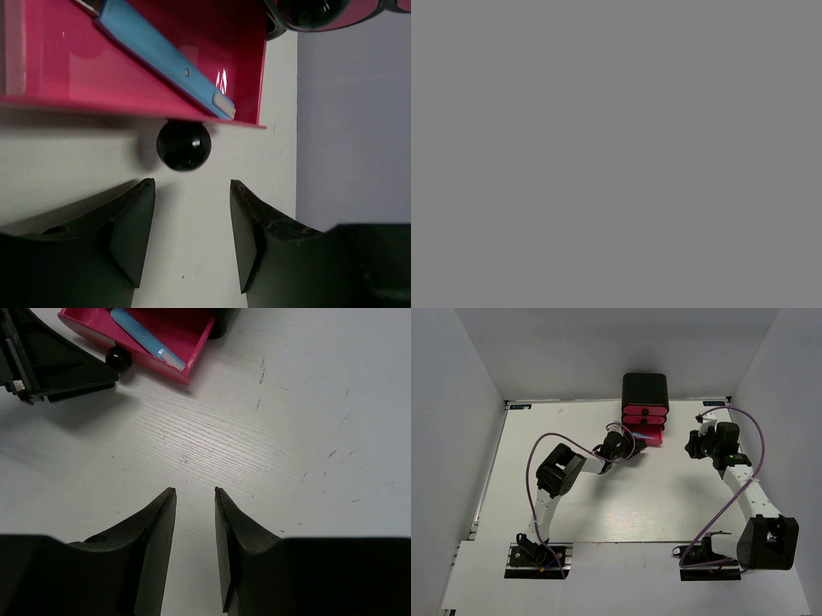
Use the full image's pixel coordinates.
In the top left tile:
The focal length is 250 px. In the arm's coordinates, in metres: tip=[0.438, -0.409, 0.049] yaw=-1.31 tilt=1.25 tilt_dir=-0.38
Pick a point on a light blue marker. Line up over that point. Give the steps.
Light blue marker: at (161, 55)
Where the gripper would land: (151, 181)
Error right in the image: about -0.018 m (measured in the arm's xy plane; from this camera angle, the point appears right of the landing spot)
Error up in the image: about 0.072 m
Image right, in the arm's axes = (cos(yaw), sin(yaw)) = (cos(-1.31), sin(-1.31)) = (0.258, -0.966)
Image up, in the arm's axes = (-sin(yaw), cos(yaw)) = (0.966, 0.258)
Move = error right * image right + error up * image up = -0.018 * (0.258, -0.966) + 0.072 * (0.966, 0.258) = (0.065, 0.036) m
Target = tip + move = (0.438, -0.409) + (0.065, 0.036) = (0.503, -0.373) m
Length of the move = sqrt(0.065^2 + 0.036^2) = 0.074 m
Lined up before the move (within 0.02 m)? 0.074 >= 0.02, so no
